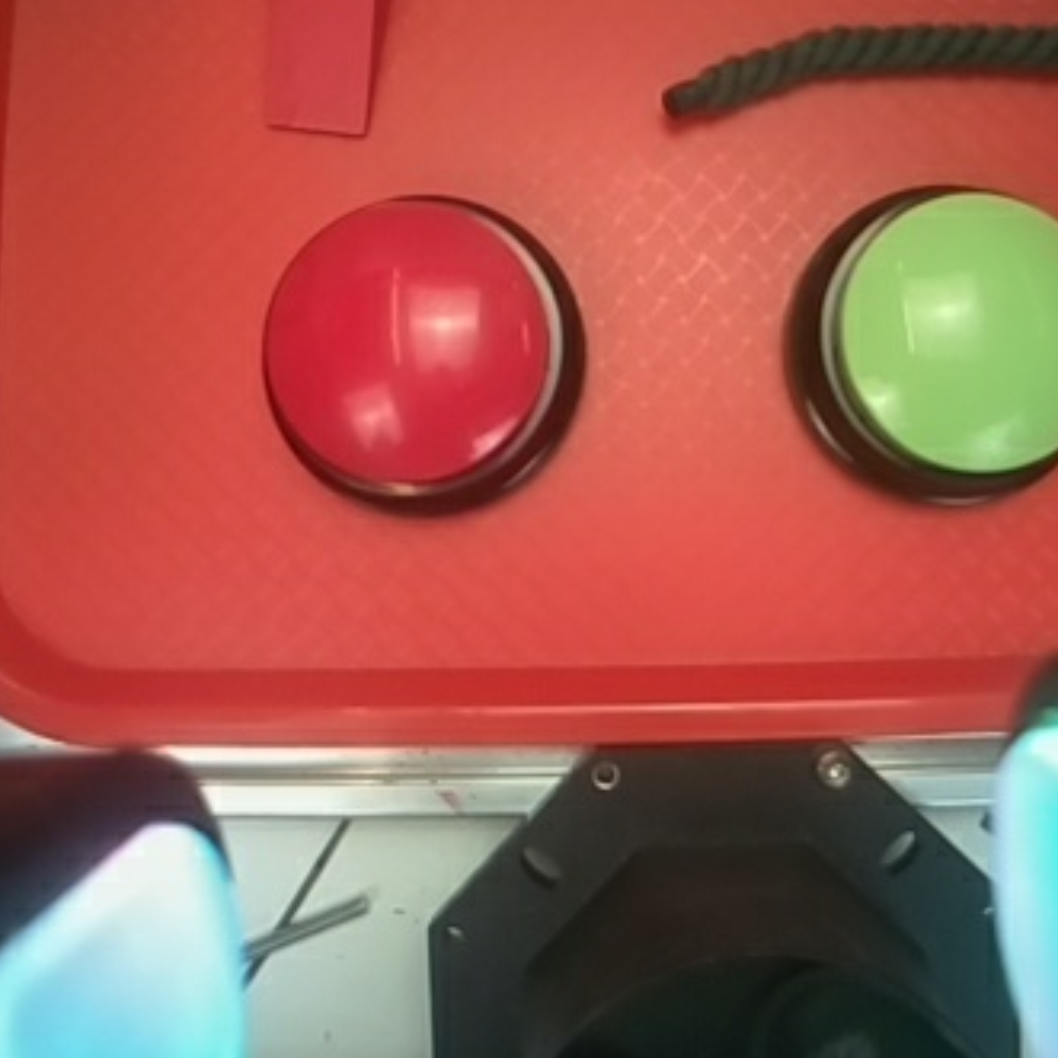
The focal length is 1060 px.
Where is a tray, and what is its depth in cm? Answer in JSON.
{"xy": [11, 615], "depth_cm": 29.3}
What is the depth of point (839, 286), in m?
0.276
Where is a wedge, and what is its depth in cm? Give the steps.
Pixel: (327, 14)
Endpoints: (269, 7), (378, 16)
Span in pixels = √((378 − 269)² + (16 − 7)²) = 109 px
Actual span ≈ 3.3 cm
Depth = focal length × actual span / span in pixels = 1060 × 3.3 / 109 = 32.1 cm
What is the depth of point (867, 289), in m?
0.271
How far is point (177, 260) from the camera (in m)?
0.303
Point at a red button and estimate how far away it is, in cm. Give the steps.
Pixel: (420, 343)
Endpoints: (399, 203), (434, 508)
Span in pixels = √((434 − 399)² + (508 − 203)²) = 307 px
Actual span ≈ 8.1 cm
Depth = focal length × actual span / span in pixels = 1060 × 8.1 / 307 = 28.0 cm
